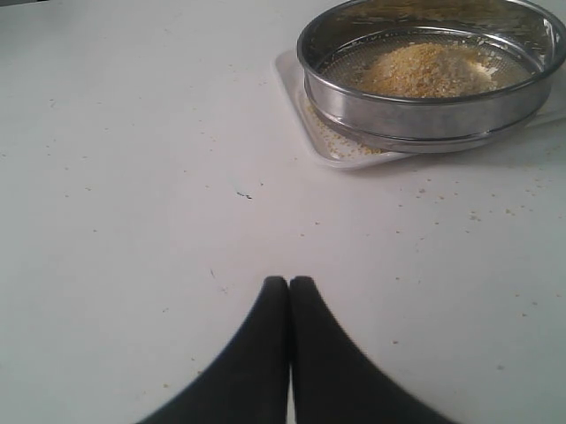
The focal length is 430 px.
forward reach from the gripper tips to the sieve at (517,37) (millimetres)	313
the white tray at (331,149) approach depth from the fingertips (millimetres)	240
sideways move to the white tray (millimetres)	38 to the right
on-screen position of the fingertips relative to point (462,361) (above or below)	above
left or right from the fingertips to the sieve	right
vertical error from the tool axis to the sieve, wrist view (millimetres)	64 up
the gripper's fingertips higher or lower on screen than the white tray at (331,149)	lower
